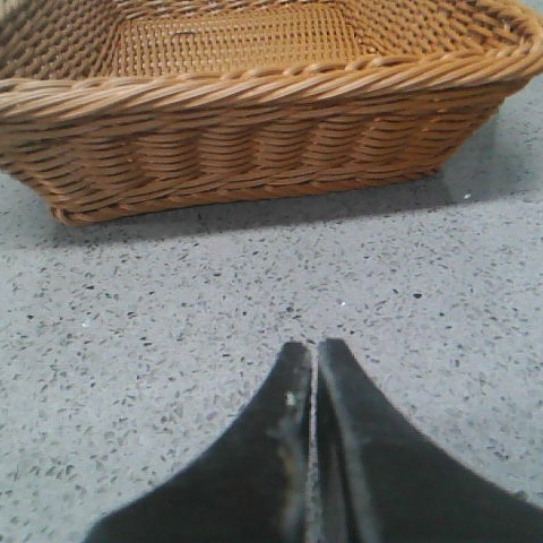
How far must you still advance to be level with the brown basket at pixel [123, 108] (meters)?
Depth-wise, along the approach, the brown basket at pixel [123, 108] lies in front of the fingers by 0.082 meters.
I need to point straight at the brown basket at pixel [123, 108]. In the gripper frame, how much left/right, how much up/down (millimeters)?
The alignment correction needed for the brown basket at pixel [123, 108] in the gripper frame is 56 millimeters to the left and 52 millimeters up.
